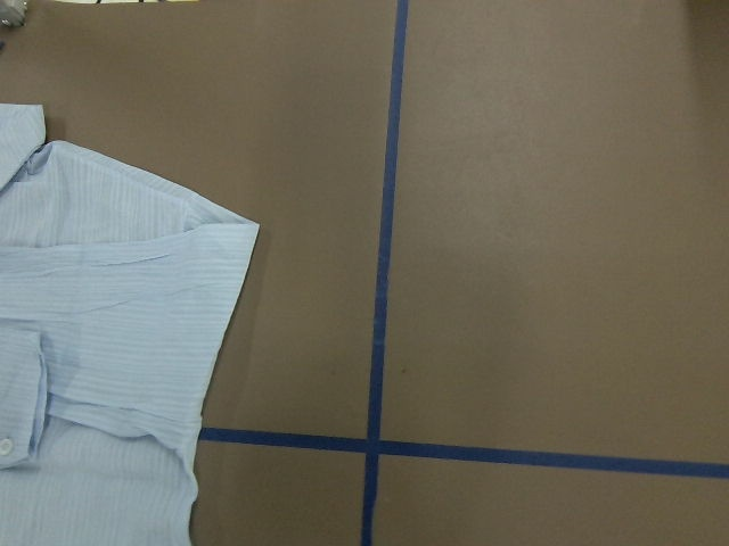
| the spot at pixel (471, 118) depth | 45.2 cm. |
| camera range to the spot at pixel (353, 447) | 39.5 cm. |
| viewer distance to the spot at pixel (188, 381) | 41.0 cm. |
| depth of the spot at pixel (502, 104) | 45.3 cm. |
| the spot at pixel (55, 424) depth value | 41.8 cm. |
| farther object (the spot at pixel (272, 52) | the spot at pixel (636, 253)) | The spot at pixel (272, 52). |
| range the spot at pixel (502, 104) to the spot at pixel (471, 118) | 3.0 cm. |
